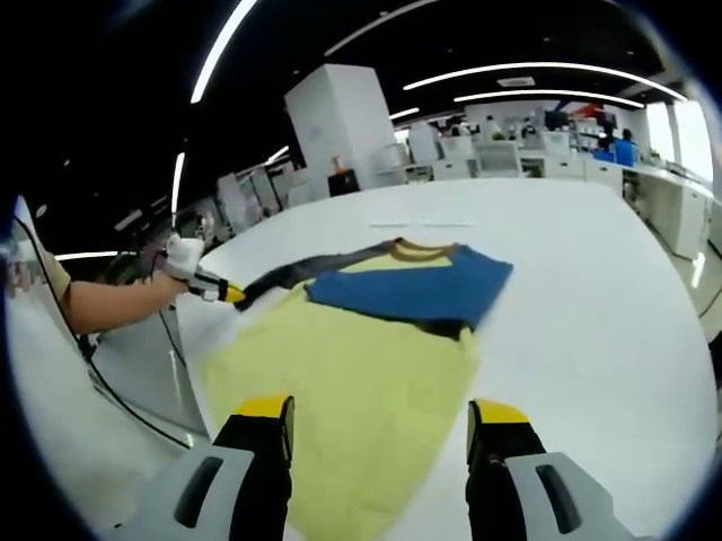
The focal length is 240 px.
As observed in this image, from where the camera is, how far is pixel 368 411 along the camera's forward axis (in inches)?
7.17

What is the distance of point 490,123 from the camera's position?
14.991 ft

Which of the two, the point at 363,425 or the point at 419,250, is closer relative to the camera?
the point at 363,425

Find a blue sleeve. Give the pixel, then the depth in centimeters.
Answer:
(412, 291), 30.8 centimeters

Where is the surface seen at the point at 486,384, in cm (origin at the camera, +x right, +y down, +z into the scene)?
(9.3, 7.9, 17.0)

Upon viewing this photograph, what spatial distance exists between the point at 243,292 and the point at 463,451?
0.47 m

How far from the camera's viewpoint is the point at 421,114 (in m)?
4.59

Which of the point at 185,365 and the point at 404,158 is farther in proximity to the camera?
the point at 404,158

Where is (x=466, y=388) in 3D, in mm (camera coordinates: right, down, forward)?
(76, 81, 174)

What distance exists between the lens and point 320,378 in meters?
0.23

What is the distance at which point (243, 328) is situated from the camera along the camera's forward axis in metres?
0.37

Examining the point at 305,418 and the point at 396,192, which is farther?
the point at 396,192

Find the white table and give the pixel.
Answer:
(587,282)

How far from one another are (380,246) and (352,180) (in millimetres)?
2612

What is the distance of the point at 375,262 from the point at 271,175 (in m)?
5.37

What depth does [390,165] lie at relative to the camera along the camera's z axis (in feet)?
8.34

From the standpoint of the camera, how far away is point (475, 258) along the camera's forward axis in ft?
1.09

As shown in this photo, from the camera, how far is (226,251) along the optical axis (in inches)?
46.09

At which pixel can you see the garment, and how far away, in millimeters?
[362,361], 236 millimeters

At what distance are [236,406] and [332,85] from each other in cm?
331.0
